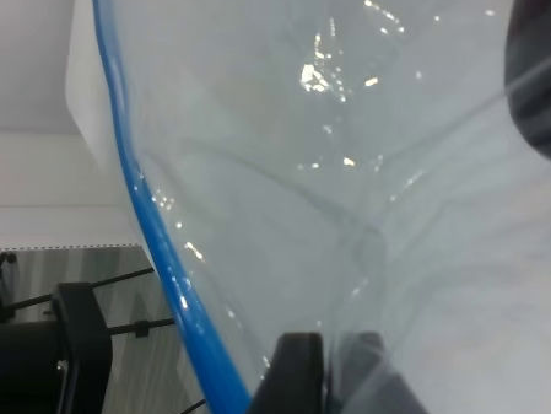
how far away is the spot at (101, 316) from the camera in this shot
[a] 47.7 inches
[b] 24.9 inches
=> [b]
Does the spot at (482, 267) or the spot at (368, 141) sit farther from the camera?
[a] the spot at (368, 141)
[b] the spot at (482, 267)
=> [a]
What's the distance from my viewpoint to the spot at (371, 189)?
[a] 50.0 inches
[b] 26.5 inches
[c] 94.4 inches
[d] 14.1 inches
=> [d]
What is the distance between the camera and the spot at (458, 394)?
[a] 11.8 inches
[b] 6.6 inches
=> [a]
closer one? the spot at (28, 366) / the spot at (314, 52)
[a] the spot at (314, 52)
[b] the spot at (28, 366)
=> [a]
